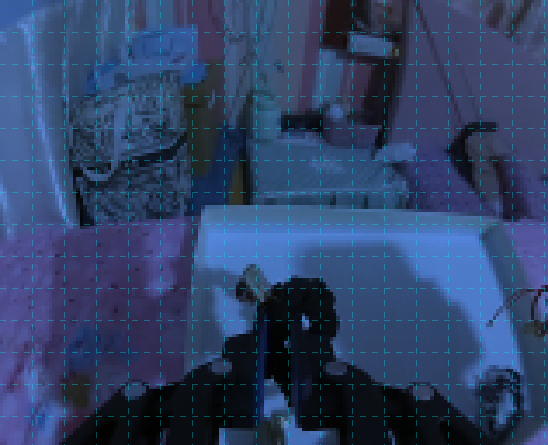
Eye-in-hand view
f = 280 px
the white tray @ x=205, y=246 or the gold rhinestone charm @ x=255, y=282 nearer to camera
the gold rhinestone charm

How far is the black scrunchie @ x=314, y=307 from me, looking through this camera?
Close to 114 millimetres.

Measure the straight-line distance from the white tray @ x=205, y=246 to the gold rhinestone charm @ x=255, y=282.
Approximately 116 millimetres.

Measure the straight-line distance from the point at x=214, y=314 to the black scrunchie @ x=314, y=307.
Somewhere around 114 millimetres.

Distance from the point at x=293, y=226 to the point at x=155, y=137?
~377 millimetres

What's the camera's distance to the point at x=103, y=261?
Looks like 219 millimetres.

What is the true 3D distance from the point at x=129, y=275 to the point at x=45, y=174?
It's about 262 millimetres.

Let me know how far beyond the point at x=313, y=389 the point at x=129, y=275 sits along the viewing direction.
About 145 millimetres.

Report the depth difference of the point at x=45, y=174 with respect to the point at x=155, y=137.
Approximately -179 millimetres.

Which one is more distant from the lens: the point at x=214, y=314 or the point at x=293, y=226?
The point at x=293, y=226, by depth.

